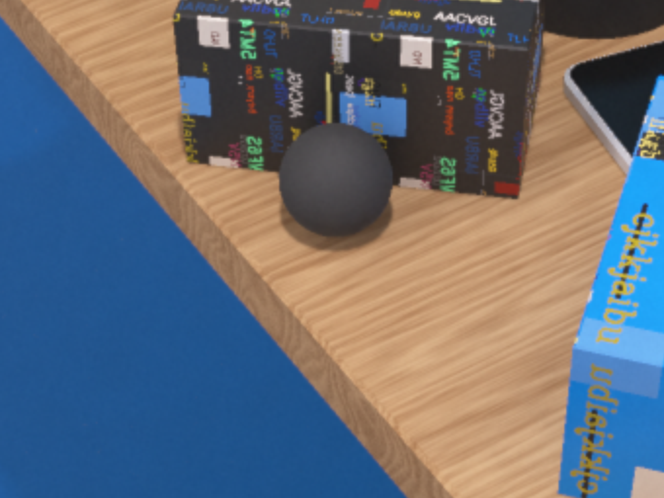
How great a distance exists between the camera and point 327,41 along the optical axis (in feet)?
2.074

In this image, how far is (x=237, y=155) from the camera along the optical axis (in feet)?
2.217

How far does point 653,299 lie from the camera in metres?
0.534

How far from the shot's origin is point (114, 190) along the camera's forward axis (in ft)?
6.804

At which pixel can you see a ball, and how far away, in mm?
(334, 180), 625 mm

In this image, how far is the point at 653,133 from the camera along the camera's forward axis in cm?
58.7
